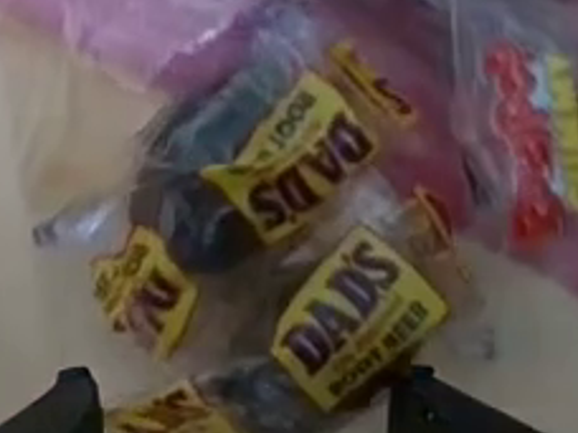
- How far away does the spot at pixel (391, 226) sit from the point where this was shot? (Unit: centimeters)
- 10.7 centimeters
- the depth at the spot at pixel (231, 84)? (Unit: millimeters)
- 110 millimeters
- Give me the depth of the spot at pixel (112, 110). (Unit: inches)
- 4.6 inches
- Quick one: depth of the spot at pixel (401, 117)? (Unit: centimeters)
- 11.2 centimeters
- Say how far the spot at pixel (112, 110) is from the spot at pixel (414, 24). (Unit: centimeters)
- 4.4 centimeters
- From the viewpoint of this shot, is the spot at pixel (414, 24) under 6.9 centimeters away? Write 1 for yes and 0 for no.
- 0
